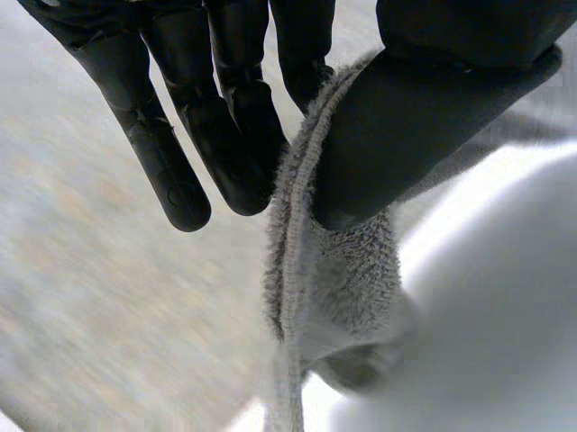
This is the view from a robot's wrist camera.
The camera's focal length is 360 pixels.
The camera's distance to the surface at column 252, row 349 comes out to 60 cm.
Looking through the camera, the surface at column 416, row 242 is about 64 cm away.
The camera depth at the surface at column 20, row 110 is 53 cm.
